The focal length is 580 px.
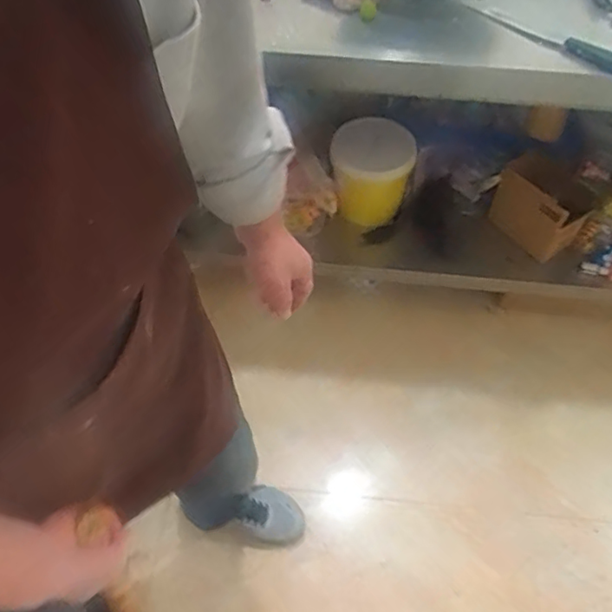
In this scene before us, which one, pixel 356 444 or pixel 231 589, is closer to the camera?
pixel 231 589

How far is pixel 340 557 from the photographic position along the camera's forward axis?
1.244 m

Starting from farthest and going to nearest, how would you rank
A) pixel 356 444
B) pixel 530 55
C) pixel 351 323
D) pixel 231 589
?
pixel 351 323 > pixel 356 444 > pixel 231 589 > pixel 530 55

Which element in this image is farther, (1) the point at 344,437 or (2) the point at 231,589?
(1) the point at 344,437

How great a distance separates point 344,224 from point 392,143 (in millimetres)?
227

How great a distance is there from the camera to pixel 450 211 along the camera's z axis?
152.8 cm

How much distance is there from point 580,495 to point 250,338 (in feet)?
2.785

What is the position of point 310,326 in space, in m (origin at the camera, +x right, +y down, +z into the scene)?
(0.013, 0.054, 1.532)

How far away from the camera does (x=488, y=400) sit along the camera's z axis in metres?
1.427

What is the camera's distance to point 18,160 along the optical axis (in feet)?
0.745

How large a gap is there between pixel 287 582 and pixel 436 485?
0.392 meters

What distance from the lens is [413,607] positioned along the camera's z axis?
3.908ft

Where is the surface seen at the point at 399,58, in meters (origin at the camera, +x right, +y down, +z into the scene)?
(0.155, -0.410, 0.962)

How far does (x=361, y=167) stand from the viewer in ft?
4.495

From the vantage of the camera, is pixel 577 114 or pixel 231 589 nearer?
pixel 231 589

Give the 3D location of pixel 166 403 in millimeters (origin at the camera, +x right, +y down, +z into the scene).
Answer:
(-140, 98, 581)

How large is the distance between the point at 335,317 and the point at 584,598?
2.728ft

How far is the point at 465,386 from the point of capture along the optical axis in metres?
1.446

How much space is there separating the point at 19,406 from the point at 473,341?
1303 mm

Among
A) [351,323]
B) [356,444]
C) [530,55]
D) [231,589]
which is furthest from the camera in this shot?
[351,323]

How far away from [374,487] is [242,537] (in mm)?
315

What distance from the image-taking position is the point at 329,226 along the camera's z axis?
1.488 metres

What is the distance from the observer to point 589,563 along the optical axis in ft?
3.978
